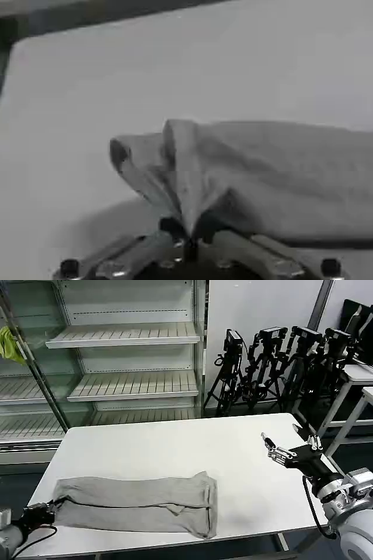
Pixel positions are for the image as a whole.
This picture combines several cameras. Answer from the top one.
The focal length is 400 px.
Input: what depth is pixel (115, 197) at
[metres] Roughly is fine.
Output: 0.33 metres
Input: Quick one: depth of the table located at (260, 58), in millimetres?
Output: 486 millimetres
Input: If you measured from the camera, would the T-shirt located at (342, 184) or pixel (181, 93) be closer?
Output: The T-shirt located at (342, 184)
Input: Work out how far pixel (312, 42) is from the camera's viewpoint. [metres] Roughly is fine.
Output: 0.51 metres
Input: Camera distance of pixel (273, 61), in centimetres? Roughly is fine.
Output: 48 centimetres
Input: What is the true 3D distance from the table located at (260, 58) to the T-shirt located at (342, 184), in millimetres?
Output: 234 millimetres
